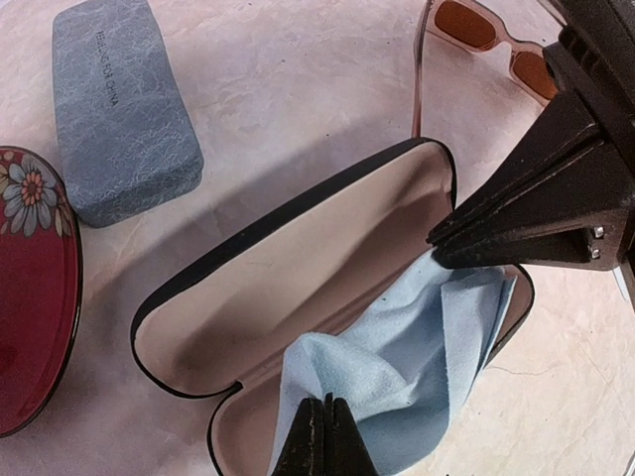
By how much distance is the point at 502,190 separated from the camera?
0.105 meters

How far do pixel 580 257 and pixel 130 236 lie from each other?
207 mm

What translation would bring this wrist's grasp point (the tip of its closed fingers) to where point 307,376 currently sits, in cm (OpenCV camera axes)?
(-0.5, -1.2, 0.0)

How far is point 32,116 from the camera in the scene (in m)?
0.166

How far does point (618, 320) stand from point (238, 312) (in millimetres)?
276

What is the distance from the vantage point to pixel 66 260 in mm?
133

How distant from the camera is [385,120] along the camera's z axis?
0.672 ft

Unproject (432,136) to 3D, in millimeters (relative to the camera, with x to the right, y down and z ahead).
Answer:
(72, -65, 208)

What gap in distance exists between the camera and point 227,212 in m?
0.171

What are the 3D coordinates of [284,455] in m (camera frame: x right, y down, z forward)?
(-0.007, 0.046, 0.065)

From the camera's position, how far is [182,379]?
0.130 meters

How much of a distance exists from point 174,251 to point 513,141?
0.235 m

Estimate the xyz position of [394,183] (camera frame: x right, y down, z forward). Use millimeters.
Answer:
(32, -23, 144)

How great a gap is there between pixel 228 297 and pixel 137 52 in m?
0.139

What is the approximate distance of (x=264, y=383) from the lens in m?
0.143

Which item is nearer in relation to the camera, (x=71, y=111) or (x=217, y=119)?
(x=71, y=111)

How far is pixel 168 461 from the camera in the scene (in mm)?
131

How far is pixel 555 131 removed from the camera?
3.54 inches

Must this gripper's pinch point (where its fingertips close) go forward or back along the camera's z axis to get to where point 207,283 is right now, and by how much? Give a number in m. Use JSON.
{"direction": "forward", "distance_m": 0.020}

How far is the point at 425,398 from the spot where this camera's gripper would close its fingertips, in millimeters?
40

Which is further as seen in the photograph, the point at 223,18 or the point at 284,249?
the point at 223,18

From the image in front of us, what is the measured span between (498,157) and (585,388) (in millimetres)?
175

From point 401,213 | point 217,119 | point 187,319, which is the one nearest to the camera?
point 187,319

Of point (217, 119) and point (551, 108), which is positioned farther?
point (217, 119)

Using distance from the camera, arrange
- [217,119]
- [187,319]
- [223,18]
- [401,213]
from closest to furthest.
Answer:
[187,319]
[401,213]
[217,119]
[223,18]

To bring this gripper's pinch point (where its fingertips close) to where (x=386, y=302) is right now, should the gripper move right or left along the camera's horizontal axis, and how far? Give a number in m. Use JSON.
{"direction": "right", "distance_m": 0.025}

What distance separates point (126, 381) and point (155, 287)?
4.8 cm
